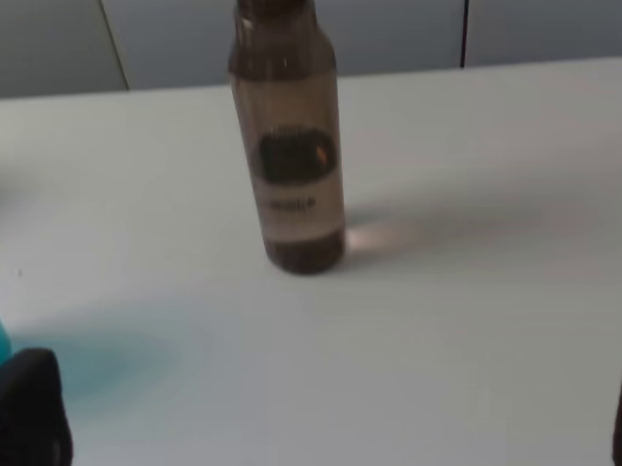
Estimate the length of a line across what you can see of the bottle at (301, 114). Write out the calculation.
Physical size ≈ 6.1 cm
Opposite edges: (239, 118), (337, 112)
Size in pixels = √((337 − 239)² + (118 − 112)²) = 98 px
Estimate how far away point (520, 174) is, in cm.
58.4
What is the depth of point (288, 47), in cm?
40.3
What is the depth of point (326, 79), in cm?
42.3
